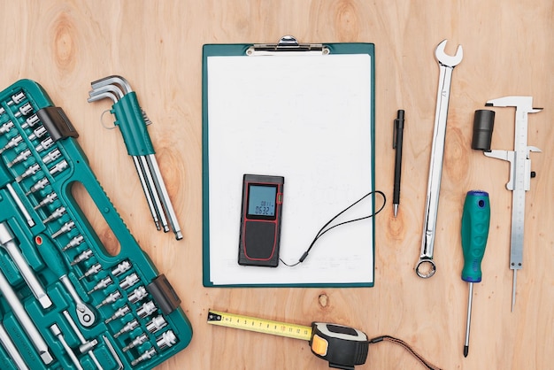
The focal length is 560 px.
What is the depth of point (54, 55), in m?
0.726
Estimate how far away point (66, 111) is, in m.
0.726
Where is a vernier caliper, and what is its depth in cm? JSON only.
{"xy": [518, 173], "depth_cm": 72.2}
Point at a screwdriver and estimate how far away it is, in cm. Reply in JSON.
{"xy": [473, 245], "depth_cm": 70.4}
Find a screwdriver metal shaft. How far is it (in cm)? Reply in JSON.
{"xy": [468, 319], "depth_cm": 72.1}
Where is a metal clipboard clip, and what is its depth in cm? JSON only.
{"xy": [287, 48], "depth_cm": 71.7}
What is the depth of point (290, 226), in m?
0.723
